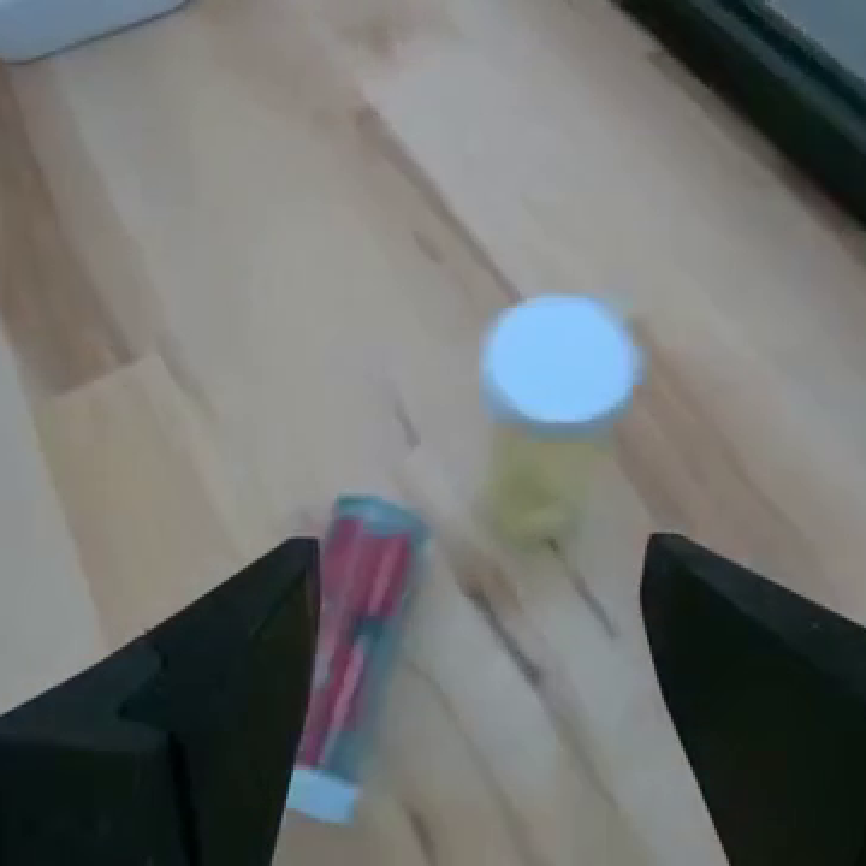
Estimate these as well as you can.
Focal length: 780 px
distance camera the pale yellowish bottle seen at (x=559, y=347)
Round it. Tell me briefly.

Roughly 13 cm.

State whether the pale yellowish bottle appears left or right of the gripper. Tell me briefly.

Right, that's it.

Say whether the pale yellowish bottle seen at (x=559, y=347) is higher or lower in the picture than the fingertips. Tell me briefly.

In the picture, the pale yellowish bottle seen at (x=559, y=347) appears higher than the fingertips.

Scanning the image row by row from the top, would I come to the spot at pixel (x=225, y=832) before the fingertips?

No.

